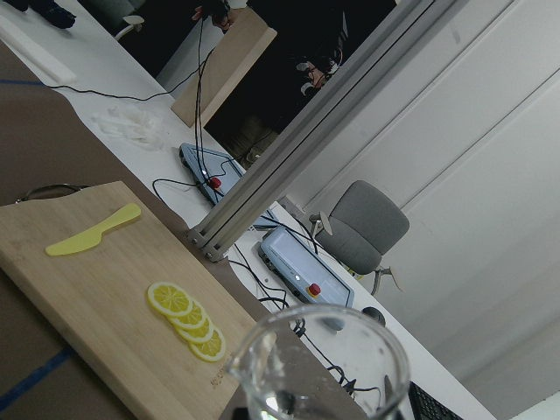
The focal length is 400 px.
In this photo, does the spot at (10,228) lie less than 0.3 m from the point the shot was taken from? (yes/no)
no
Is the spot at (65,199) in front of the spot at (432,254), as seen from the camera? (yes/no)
yes
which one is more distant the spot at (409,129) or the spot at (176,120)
the spot at (409,129)
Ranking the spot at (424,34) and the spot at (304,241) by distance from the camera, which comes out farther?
the spot at (304,241)
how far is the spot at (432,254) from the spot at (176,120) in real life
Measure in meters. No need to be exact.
approximately 1.9 m
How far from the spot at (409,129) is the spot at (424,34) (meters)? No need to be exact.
approximately 1.9 m
